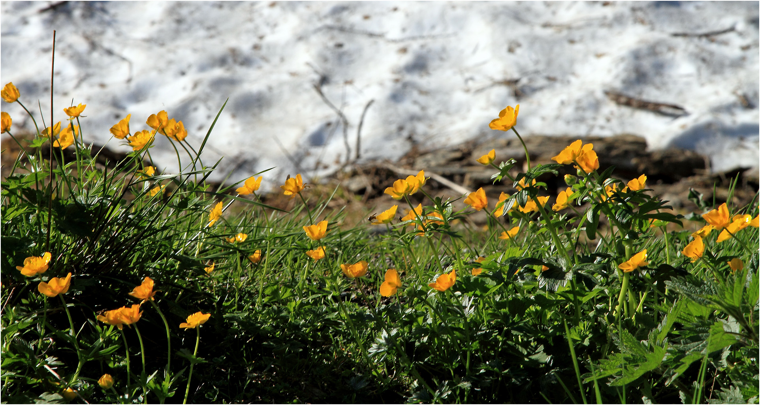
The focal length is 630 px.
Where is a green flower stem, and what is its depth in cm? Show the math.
Pixel: (167, 335)
Opposite edges: (152, 299), (171, 368)
Size in pixels = √((171 − 152)² + (368 − 299)²) = 72 px
True size ≈ 5.5 cm
Depth = focal length × true size ÷ size in pixels = 630 × 5.5 ÷ 72 = 48.1 cm
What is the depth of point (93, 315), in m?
0.597
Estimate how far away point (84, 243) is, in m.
0.588
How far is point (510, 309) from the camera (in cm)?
54.2
